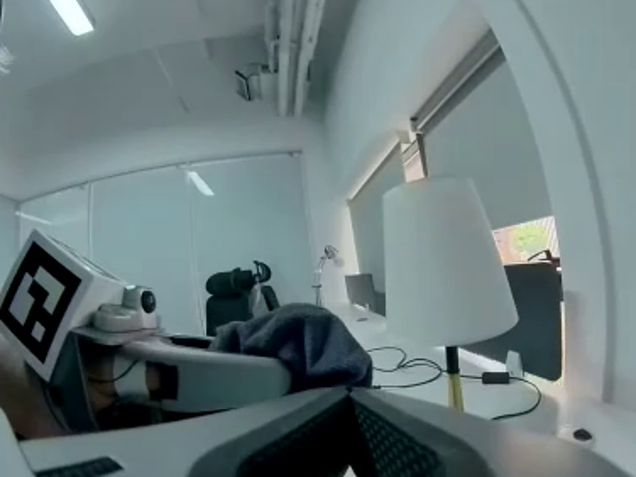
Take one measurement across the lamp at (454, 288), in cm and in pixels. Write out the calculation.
Real size: about 13.4 cm
Opposite edges: (387, 310), (505, 273)
Size in the image = sqrt((505 - 387)^2 + (310 - 273)^2) = 124 px
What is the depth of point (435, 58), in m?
0.781
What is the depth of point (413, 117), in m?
1.185
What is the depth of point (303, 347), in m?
0.149
